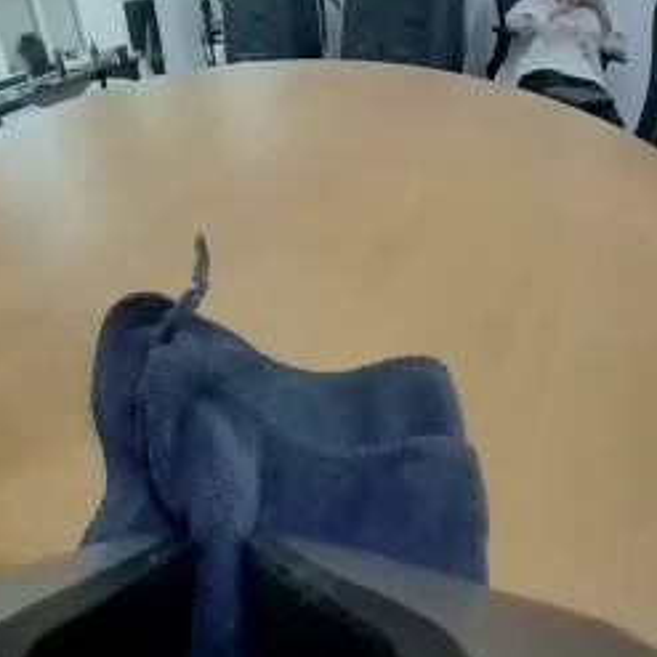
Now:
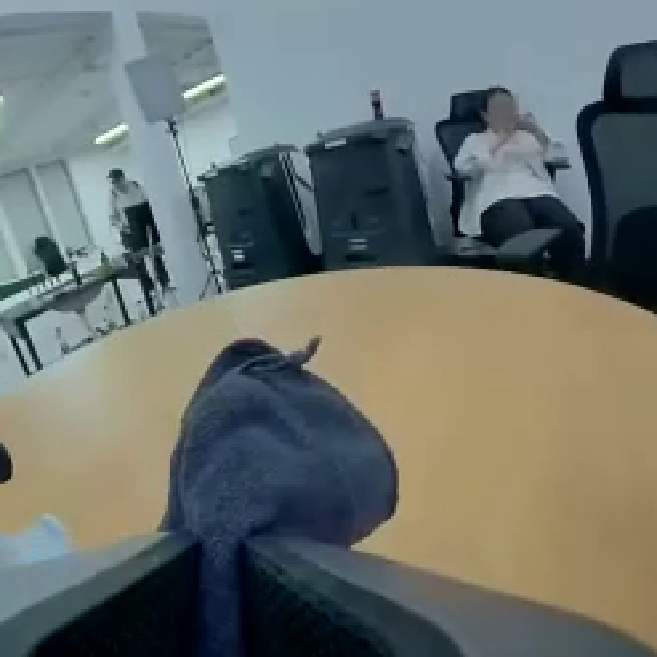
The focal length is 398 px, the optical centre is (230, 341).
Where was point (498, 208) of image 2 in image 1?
[539, 77]
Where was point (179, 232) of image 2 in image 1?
[183, 32]
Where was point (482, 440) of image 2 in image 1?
[530, 214]
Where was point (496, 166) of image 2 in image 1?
[549, 33]
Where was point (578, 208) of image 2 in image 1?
[624, 100]
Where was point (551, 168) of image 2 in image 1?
[605, 57]
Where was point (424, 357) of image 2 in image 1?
[459, 134]
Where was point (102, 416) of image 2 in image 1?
[55, 154]
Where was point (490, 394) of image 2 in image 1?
[538, 180]
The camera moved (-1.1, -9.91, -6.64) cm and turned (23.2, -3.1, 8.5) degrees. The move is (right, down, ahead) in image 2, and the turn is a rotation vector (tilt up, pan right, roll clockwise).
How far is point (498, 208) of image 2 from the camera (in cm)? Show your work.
In image 1: (539, 77)
Lens distortion: too large to triangulate
Estimated depth ~ 155.5 cm
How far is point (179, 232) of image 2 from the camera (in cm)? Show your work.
In image 1: (183, 32)
Lens distortion: too large to triangulate
Estimated depth ~ 268.8 cm
